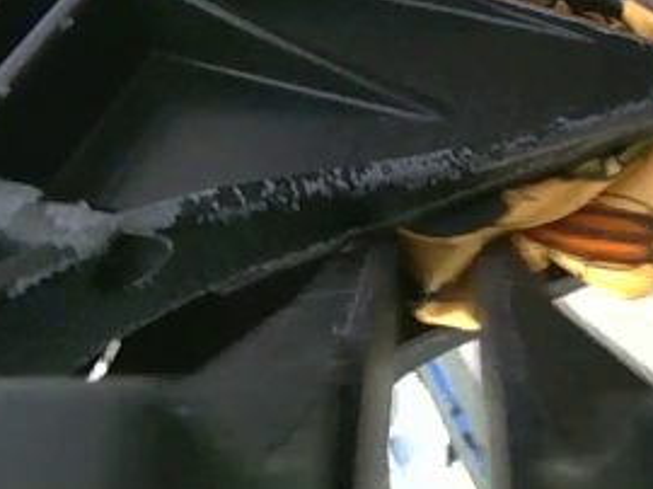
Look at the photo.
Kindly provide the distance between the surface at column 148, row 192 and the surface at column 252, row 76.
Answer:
Best guess: 23 mm.
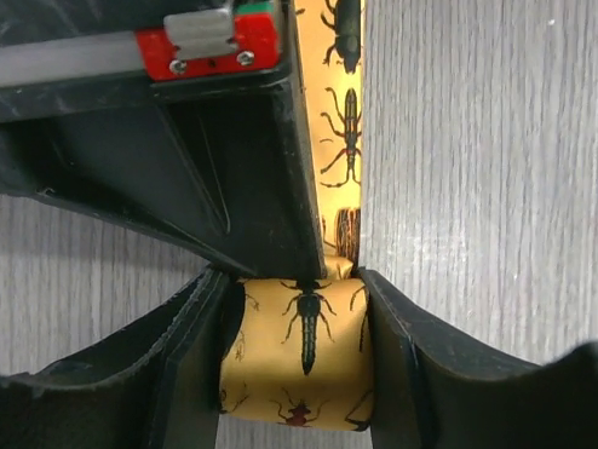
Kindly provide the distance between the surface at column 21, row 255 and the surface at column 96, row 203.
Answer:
Best guess: 68 mm.
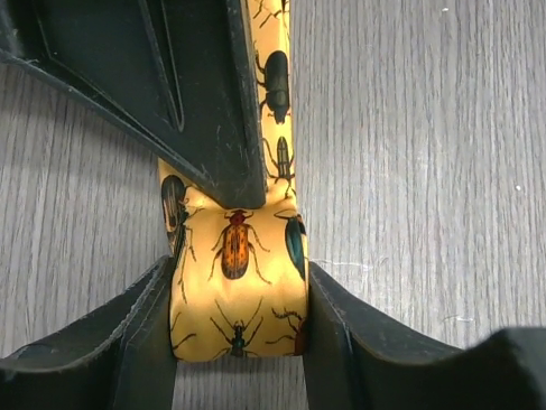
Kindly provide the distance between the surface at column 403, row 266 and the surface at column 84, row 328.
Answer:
Best guess: 112 mm.
